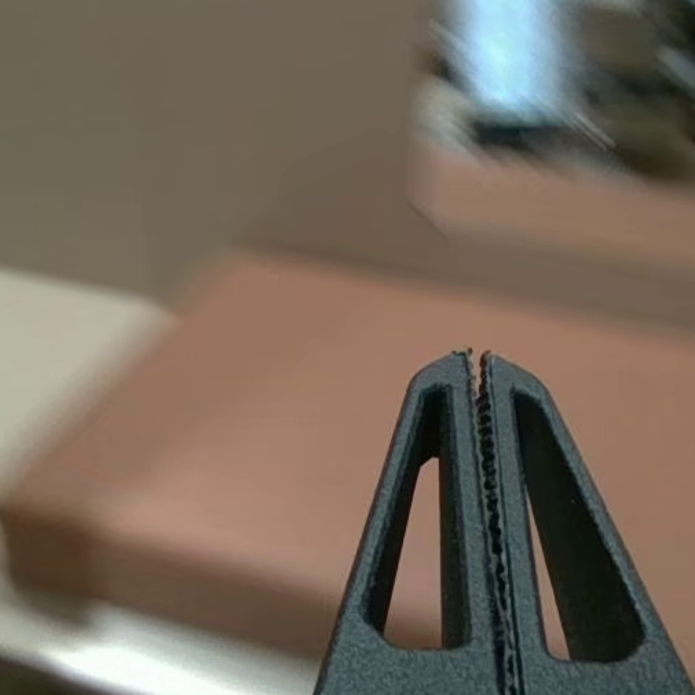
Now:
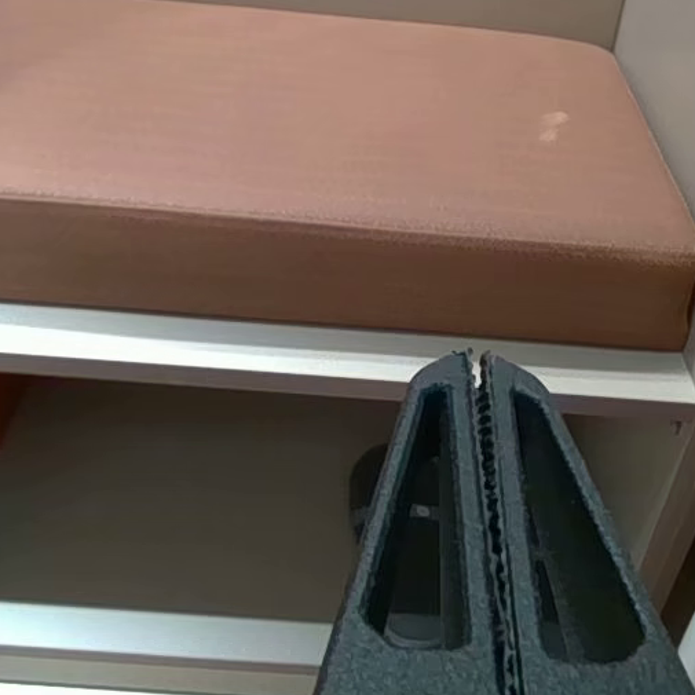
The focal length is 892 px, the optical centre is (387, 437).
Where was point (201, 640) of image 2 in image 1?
out of view
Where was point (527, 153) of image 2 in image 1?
out of view
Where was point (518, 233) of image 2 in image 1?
out of view
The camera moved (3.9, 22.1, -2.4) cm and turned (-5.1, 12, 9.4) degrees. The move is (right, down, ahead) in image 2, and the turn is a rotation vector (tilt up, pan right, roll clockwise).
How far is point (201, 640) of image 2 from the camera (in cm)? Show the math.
Same point in image 1: out of view, so can't triangulate
Depth: about 86.0 cm
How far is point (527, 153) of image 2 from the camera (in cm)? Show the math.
Same point in image 1: out of view, so can't triangulate
Depth: about 69.3 cm
